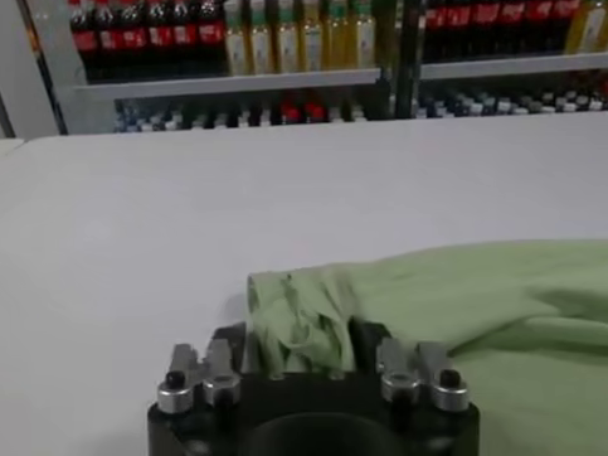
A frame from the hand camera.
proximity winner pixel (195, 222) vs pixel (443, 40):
Pixel (195, 222)
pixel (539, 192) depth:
400 millimeters
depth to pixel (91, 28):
1112 millimeters
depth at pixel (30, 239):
354 millimeters
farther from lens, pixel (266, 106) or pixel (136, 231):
Pixel (266, 106)
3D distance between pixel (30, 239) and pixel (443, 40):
1193 millimeters
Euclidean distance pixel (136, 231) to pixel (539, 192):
374 millimeters
